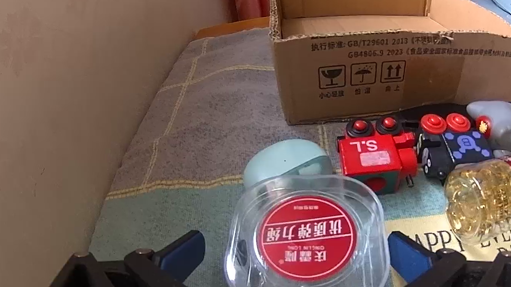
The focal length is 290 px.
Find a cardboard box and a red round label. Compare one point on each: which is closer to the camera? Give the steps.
Cardboard box: at (358, 46), depth: about 18.5 cm
Red round label: at (307, 236), depth: about 12.5 cm
Comparison: 12.5 < 18.5
Closer to the camera: red round label
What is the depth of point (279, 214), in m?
0.133
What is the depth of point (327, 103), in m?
0.220
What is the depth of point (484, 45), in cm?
18.4
